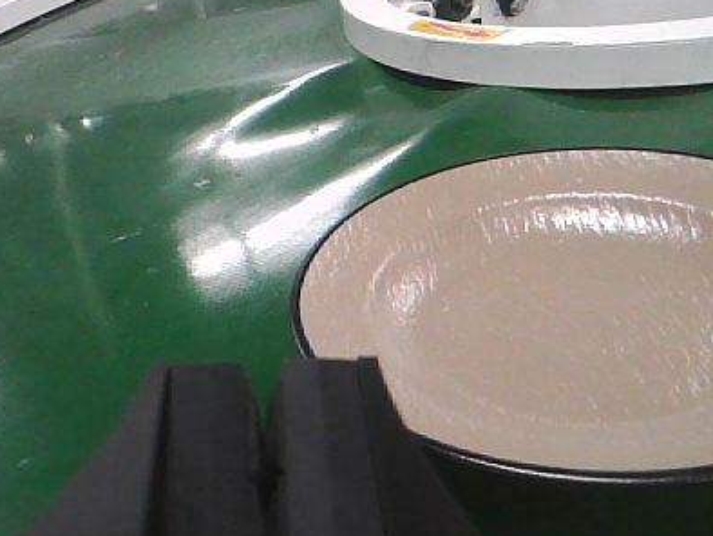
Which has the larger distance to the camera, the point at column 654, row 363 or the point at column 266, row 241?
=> point at column 266, row 241
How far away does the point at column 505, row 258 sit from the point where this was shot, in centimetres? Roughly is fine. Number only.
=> 40
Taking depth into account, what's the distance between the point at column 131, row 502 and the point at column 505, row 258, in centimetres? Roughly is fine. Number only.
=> 32
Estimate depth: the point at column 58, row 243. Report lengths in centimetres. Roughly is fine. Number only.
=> 54
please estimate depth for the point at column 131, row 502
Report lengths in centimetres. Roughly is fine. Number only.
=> 9
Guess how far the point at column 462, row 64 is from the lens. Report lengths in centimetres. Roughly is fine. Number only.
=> 65
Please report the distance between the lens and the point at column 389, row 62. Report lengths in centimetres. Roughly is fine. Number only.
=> 72
